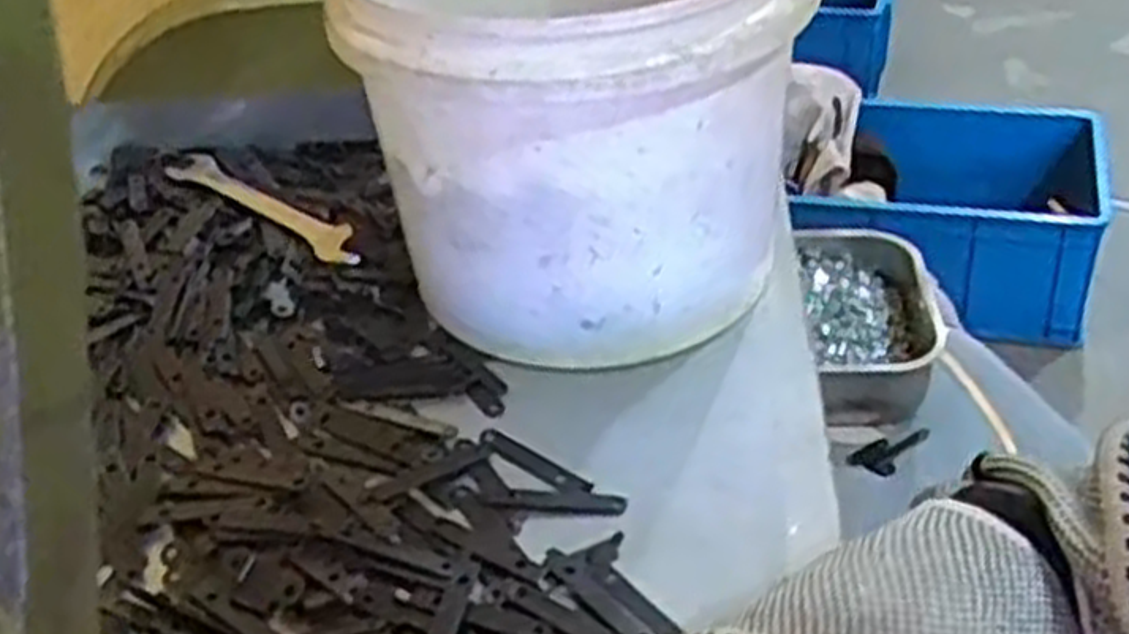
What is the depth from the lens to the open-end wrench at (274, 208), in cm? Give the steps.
Edges: (168, 164), (360, 259)
Actual size parallel to the image plane ≈ 10.5 cm
Apparent size = √((360 − 168)² + (259 − 164)²) = 214 px
Focal length ≈ 1250 px
Distance from the camera = focal length × actual size ÷ apparent size = 1250 × 10.5 ÷ 214 = 61.3 cm
